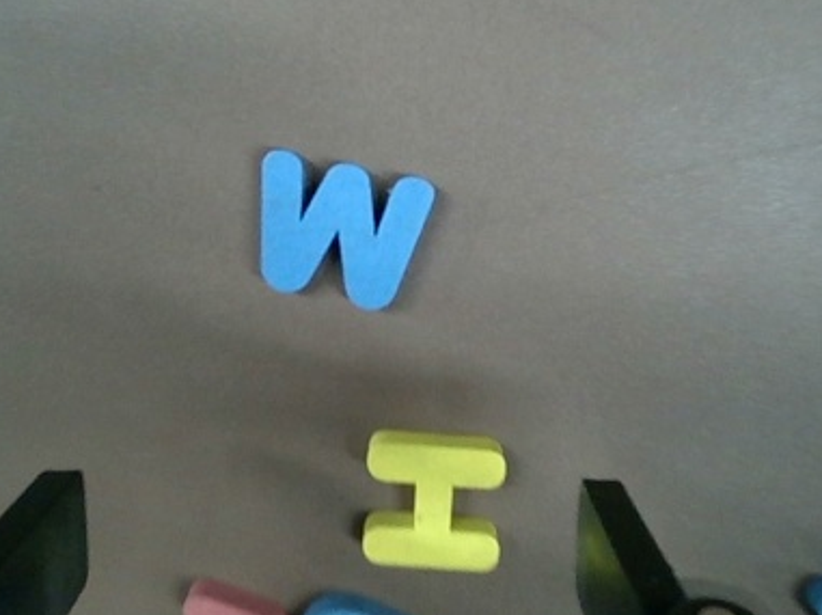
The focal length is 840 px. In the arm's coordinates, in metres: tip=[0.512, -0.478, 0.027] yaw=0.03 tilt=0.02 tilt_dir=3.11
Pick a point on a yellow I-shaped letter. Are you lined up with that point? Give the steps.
Yellow I-shaped letter: at (430, 538)
Spot straight below the gripper: (346, 452)
Error right in the picture ≈ 0.019 m
Error up in the picture ≈ -0.018 m
Picture right, in the arm's axes = (cos(yaw), sin(yaw)) = (cos(0.03), sin(0.03)) = (1.000, 0.030)
Picture up, in the arm's axes = (-sin(yaw), cos(yaw)) = (-0.030, 1.000)
Move = error right × picture right + error up × picture up = 0.019 × (1.000, 0.030) + (-0.018) × (-0.030, 1.000) = (0.020, -0.017) m
Goal = tip + move = (0.512, -0.478) + (0.020, -0.017) = (0.532, -0.495) m
Length of the move = √(0.020² + (-0.017)²) = 0.026 m
Lined up (within 0.02 m)? 0.026 ≥ 0.02, so no
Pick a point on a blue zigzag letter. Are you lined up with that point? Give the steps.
Blue zigzag letter: at (296, 238)
Spot straight below the gripper: (346, 452)
Error right in the picture ≈ -0.008 m
Error up in the picture ≈ 0.053 m
Picture right, in the arm's axes = (cos(yaw), sin(yaw)) = (cos(0.03), sin(0.03)) = (1.000, 0.030)
Picture up, in the arm's axes = (-sin(yaw), cos(yaw)) = (-0.030, 1.000)
Move = error right × picture right + error up × picture up = -0.008 × (1.000, 0.030) + 0.053 × (-0.030, 1.000) = (-0.010, 0.053) m
Goal = tip + move = (0.512, -0.478) + (-0.010, 0.053) = (0.502, -0.425) m
Length of the move = √((-0.010)² + 0.053²) = 0.054 m
Lined up (within 0.02 m)? 0.054 ≥ 0.02, so no
